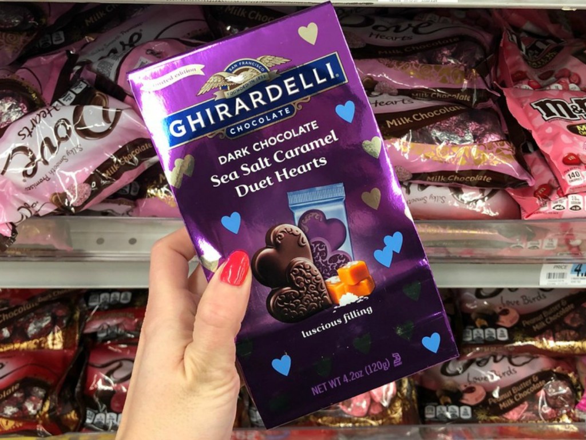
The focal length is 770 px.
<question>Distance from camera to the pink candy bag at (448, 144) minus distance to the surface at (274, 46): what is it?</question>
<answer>16.9 cm</answer>
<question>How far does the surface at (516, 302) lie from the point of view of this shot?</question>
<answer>76.2 cm</answer>
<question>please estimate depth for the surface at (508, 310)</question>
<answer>76.0 cm</answer>
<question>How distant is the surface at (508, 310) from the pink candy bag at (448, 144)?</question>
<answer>21.3 cm</answer>
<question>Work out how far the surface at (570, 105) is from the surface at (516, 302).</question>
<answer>21.2 cm</answer>
